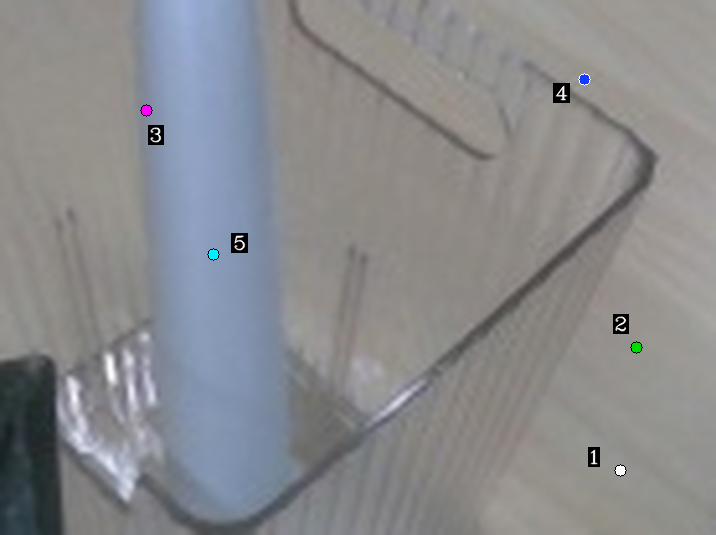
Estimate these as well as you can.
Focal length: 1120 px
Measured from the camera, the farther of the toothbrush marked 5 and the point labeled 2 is the point labeled 2.
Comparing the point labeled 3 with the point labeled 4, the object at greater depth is the point labeled 4.
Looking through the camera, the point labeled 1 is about 27.2 centimeters away.
